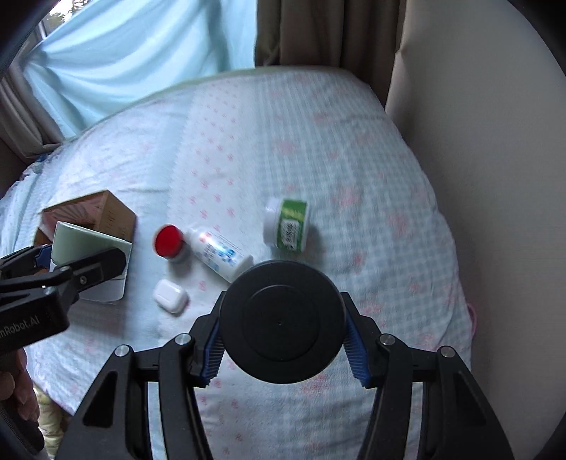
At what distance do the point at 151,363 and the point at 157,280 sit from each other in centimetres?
30.4

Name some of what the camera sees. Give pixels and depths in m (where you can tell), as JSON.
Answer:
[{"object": "black-capped bottle", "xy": [283, 322], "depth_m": 0.073}, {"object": "pale green jar", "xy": [92, 244]}, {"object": "blurred bed", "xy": [389, 177], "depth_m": 0.354}, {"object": "pill bottle", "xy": [219, 253], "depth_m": 0.278}, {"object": "red-capped jar", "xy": [170, 242], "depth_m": 0.294}, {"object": "box", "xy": [106, 212], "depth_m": 0.267}]

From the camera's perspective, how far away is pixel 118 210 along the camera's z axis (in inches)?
11.76

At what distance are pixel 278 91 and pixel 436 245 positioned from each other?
19.87 inches

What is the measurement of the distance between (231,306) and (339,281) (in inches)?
9.46

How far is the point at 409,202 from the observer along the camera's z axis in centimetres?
33.2

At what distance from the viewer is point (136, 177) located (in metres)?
0.392

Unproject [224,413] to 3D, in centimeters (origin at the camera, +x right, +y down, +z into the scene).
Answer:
(-8.2, 24.0, 22.6)

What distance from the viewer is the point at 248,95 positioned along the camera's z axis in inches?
18.29

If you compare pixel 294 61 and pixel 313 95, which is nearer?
pixel 313 95

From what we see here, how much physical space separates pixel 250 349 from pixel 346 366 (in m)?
0.236

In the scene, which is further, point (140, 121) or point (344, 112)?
point (140, 121)

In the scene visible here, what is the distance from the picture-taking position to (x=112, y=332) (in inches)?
10.80

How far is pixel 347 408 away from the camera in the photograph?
0.220m

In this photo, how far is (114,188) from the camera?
38.7 centimetres

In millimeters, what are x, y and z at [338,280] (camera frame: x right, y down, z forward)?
(77, 52, 294)

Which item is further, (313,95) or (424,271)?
(313,95)

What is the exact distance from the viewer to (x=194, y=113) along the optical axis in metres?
0.456
